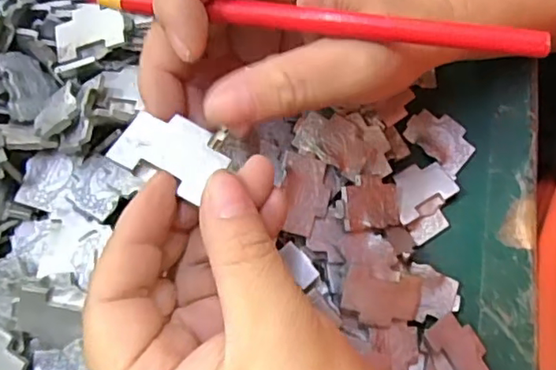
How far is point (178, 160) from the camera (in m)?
0.189
